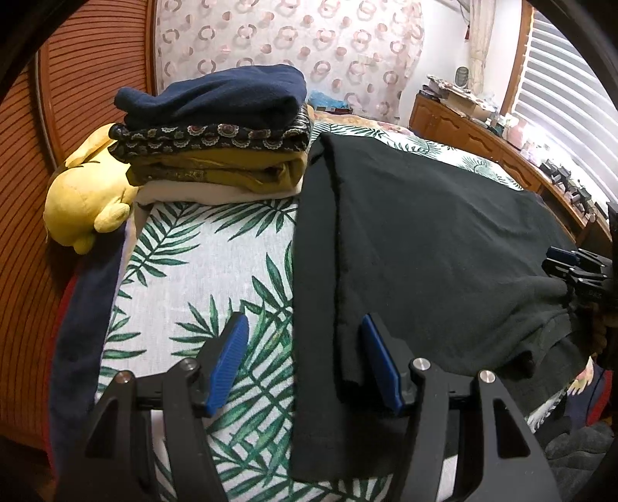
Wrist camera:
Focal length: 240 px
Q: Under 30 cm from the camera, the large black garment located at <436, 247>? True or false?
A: true
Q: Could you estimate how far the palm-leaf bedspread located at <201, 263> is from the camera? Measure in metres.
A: 0.146 m
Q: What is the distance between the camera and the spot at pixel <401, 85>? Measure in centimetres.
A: 162.0 cm
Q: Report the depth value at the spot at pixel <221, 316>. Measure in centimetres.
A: 12.4 cm
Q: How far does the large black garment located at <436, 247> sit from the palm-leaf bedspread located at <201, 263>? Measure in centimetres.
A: 17.3 cm
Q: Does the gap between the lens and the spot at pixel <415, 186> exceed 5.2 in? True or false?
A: true
